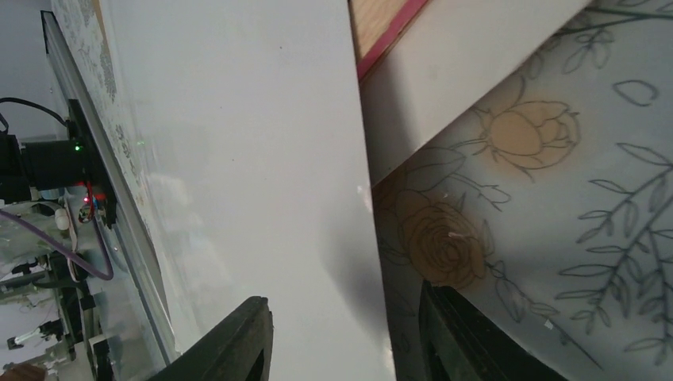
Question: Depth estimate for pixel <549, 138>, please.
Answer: 76 millimeters

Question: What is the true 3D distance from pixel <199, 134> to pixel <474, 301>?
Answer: 177 millimeters

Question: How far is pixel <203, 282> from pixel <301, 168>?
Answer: 167 millimeters

